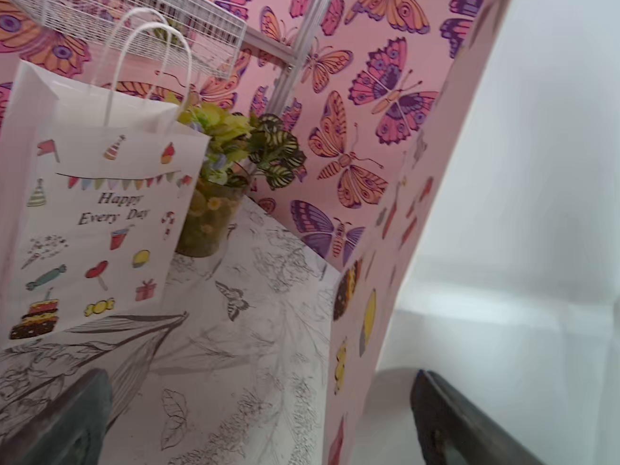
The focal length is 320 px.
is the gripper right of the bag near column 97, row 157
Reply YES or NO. YES
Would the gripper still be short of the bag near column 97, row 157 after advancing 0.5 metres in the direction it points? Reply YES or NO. NO
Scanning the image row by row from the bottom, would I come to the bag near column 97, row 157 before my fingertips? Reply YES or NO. NO
